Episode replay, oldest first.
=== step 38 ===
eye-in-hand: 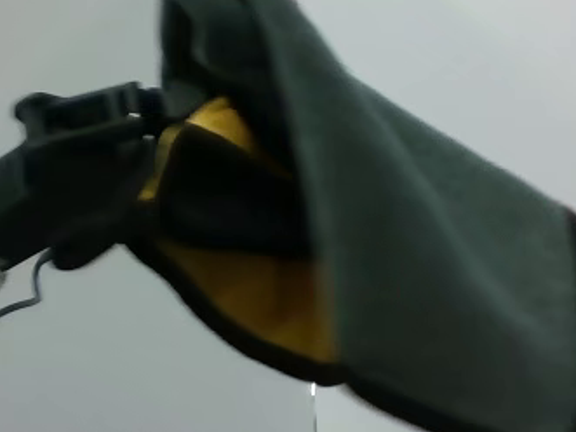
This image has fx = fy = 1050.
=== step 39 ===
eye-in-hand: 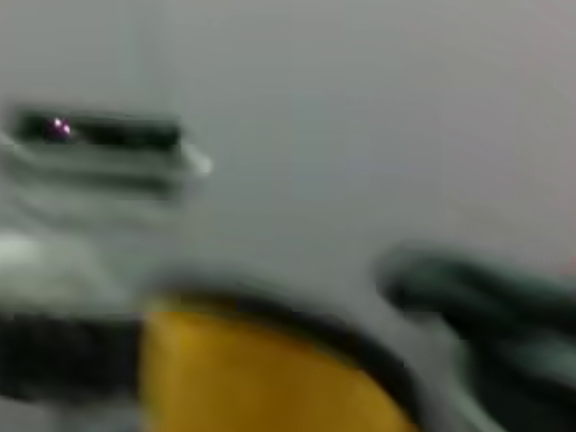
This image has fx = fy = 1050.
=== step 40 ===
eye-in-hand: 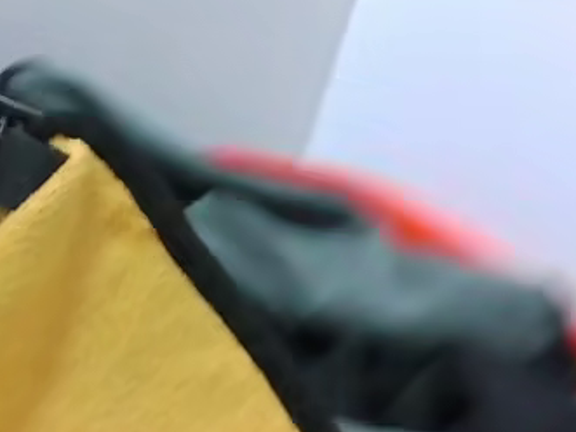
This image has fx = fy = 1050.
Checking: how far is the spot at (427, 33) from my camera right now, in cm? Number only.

74.3

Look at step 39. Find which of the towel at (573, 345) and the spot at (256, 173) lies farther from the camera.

spot at (256, 173)

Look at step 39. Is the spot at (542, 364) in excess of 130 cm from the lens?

Nope.

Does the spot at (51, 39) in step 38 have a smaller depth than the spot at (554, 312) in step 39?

Nope.

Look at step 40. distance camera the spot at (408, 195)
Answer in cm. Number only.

73.6

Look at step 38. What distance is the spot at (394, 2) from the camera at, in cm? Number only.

92.4

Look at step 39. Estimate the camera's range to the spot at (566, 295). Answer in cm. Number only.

61.9

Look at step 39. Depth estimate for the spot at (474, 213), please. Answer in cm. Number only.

81.9

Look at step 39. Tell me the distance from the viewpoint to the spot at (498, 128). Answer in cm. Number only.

81.3

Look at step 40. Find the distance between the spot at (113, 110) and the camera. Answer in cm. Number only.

58.5

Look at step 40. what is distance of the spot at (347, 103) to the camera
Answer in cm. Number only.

82.1

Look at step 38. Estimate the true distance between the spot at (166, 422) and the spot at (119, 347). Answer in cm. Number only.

7.4

